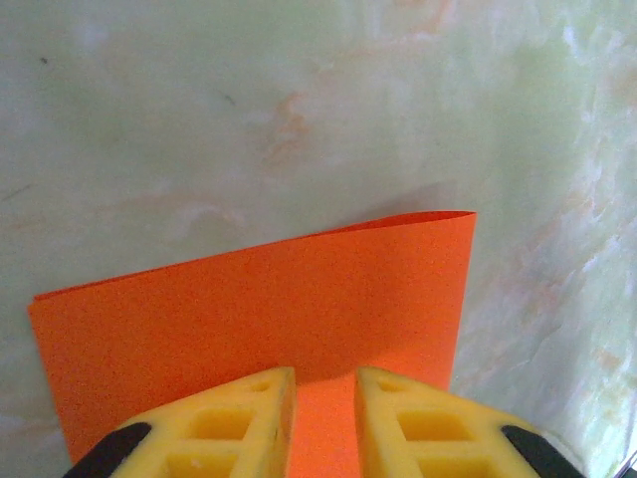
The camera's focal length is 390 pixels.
1. Camera frame question: should the TCP go up or down to point at the orange sheet at 323,304?
In the camera picture, the jaws need to travel toward the orange sheet at 323,304 by going up.
2. depth of the orange sheet at 323,304
[centimeters]
The distance between the lens and the orange sheet at 323,304 is 9.0 cm.
